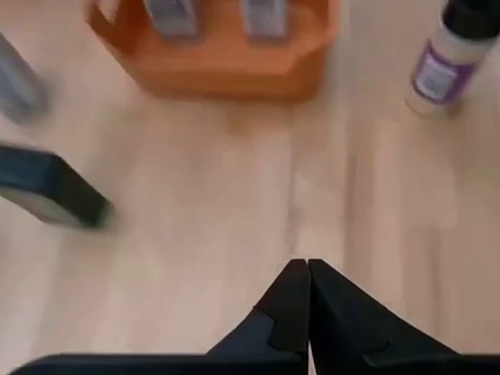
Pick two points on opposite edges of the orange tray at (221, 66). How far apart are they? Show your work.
Actual size ≈ 17.5 cm
Edges: (110, 49), (326, 49)
Size in the image = 326 - 110 = 216 px
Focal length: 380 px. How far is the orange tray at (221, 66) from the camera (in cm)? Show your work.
Depth = focal length × actual size / size in the image = 380 × 17.5 / 216 = 30.8 cm
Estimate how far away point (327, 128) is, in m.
0.34
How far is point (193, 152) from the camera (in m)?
0.34
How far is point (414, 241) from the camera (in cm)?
30.4
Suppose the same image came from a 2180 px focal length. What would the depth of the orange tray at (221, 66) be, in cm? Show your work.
Depth = focal length × actual size / size in the image = 2180 × 17.5 / 216 = 176.6 cm
